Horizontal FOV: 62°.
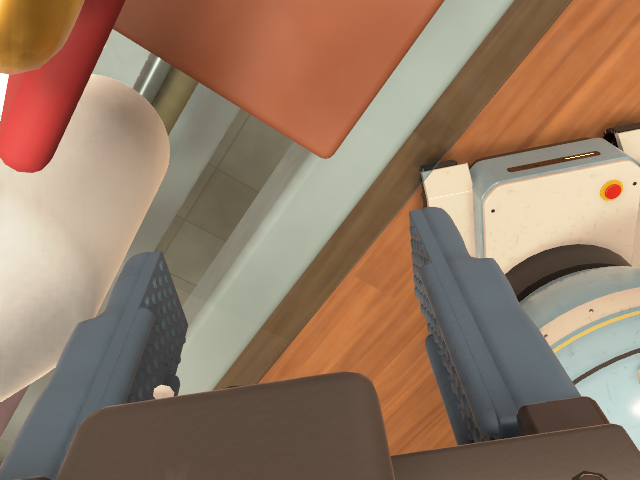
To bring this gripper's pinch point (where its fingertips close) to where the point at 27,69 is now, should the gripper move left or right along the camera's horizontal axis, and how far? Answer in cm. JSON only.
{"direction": "left", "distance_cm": 3.1}

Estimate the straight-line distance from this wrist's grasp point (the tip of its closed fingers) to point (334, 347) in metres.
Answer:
1.446

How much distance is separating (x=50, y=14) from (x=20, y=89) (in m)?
0.039

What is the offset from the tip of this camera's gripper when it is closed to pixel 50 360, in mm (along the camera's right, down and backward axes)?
(-73, 27, -2)

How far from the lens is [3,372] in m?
0.141

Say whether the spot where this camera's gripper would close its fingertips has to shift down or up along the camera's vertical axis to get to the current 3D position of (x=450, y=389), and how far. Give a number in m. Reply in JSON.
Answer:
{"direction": "down", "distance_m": 0.025}

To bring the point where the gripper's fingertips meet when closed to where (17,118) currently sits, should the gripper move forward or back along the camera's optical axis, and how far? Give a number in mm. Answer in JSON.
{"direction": "back", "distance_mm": 60}

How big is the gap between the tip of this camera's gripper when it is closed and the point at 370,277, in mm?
1306

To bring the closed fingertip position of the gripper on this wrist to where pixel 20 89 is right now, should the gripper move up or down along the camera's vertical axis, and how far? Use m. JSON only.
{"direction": "up", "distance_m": 0.036}

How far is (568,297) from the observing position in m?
0.958

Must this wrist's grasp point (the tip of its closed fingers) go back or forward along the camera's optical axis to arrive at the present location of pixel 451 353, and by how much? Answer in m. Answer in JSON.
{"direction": "back", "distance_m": 0.056}

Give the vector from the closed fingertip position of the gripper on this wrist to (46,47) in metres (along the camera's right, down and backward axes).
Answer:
(-0.027, -0.033, 0.090)

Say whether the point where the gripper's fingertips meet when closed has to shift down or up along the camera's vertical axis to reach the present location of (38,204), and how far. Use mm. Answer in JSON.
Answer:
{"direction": "up", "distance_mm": 19}

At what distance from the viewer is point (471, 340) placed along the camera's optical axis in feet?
0.333

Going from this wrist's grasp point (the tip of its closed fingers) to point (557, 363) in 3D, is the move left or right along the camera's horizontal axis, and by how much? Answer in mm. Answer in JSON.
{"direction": "right", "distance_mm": 49}

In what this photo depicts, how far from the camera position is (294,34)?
205mm

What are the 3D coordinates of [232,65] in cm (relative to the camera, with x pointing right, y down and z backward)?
(-3.4, -6.8, -20.9)

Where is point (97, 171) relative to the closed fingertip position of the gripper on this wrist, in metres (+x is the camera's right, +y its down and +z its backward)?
(-0.073, -0.034, -0.036)
